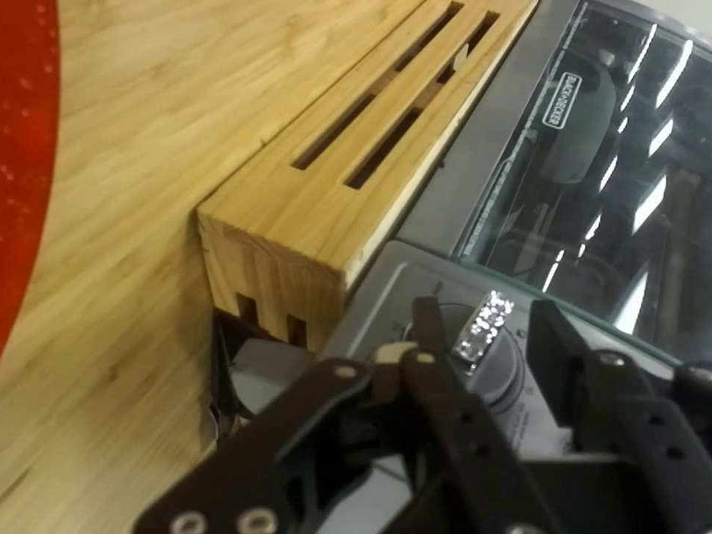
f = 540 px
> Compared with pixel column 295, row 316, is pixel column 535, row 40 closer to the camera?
No
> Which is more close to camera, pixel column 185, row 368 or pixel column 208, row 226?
Pixel column 208, row 226 is closer to the camera.
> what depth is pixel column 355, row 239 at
Roughly 20.6 centimeters.
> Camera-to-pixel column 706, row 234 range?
Its depth is about 25.2 centimeters.
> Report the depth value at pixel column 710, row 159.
Somewhere near 29.1 centimeters.
